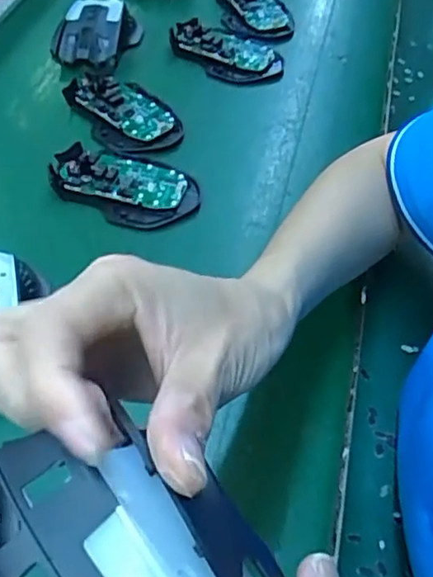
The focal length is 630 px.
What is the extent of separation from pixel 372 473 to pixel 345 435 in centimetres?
2.9

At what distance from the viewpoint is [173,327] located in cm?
20.8

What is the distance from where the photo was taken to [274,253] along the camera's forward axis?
0.29 meters

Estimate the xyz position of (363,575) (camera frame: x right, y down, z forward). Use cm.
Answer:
(7.4, 14.5, 31.4)

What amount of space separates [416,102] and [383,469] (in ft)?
1.23

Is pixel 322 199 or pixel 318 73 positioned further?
pixel 318 73

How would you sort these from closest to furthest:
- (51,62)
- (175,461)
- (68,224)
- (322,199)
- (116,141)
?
(175,461), (322,199), (68,224), (116,141), (51,62)

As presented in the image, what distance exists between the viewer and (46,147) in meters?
0.53

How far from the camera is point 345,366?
406mm

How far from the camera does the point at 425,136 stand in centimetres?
35.9

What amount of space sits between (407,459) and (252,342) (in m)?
0.13

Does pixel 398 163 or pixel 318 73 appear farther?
pixel 318 73

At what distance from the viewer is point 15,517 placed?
160mm

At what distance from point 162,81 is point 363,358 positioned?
0.34m

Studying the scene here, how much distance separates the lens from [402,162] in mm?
369

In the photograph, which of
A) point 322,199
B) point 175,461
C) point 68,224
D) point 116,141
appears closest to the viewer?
point 175,461

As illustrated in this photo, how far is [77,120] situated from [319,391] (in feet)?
1.06

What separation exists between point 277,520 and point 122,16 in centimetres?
49.2

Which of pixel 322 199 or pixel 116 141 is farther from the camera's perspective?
pixel 116 141

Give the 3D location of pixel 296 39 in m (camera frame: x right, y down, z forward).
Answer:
(0.082, -0.255, 0.647)

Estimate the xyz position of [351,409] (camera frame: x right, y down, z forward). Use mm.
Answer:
(83, 74, 385)

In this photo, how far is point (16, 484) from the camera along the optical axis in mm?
169

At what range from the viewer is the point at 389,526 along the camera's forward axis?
0.33 m
